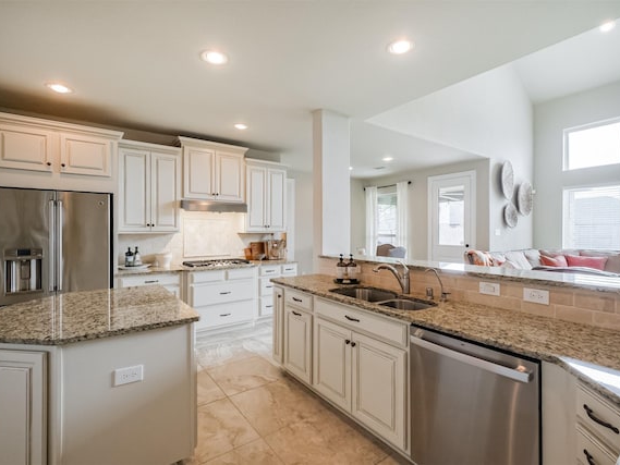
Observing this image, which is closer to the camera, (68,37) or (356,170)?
(68,37)

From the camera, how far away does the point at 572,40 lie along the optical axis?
5.45 m

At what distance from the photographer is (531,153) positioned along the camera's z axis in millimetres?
6629

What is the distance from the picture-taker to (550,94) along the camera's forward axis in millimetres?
6408

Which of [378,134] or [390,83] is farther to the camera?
[378,134]

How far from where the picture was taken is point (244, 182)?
438cm

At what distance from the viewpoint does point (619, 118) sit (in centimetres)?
559

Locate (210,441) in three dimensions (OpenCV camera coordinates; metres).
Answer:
(-0.65, 1.36, 1.94)

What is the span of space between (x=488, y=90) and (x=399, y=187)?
2386 mm

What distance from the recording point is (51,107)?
307cm

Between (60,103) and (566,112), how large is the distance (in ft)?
28.1

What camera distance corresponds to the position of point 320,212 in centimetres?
323

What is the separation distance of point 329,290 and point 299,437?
102 cm

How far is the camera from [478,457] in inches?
54.3

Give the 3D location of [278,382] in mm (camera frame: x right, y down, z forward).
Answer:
(-287, 1363, 2713)

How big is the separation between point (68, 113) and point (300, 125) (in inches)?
102

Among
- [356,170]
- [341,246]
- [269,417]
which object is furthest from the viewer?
[356,170]

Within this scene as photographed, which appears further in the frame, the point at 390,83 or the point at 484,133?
the point at 484,133

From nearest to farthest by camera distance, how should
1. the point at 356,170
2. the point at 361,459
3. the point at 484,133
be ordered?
the point at 361,459, the point at 484,133, the point at 356,170

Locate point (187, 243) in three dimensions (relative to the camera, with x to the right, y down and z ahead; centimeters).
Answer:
(-174, 16, 423)

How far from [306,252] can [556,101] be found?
20.2 ft

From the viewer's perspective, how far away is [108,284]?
121 inches

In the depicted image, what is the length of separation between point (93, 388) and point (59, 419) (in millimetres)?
161
